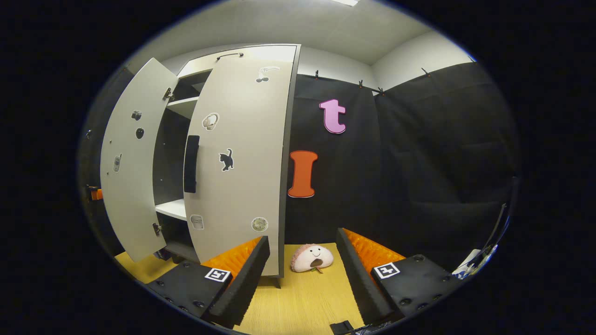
### What's the camera's distance to pixel (397, 171)? Measure in cm. Roughly is fine. Leave out the unit.
84

### distance from camera to pixel (411, 184)? Measure in cm. Roughly is fine. Leave out the unit.
73

### Depth of pixel (257, 214) from the viewer? Measure in cm. Roughly is fine. Leave out the unit.
37

### So how far away from us is pixel (253, 69) in this picture? Measure in cm. Roughly is fine. Leave out the unit.
36

### Which object has the greater depth, pixel (213, 127) or pixel (308, 110)?
pixel (308, 110)

### Tell me the distance between the camera and pixel (367, 158). Measure in cm. Roughly is fine. Leave out the unit.
98

### Give an estimate of the distance between pixel (213, 127) and pixel (397, 171). Measure in cm. Roughly is fine. Leave out the unit.
104

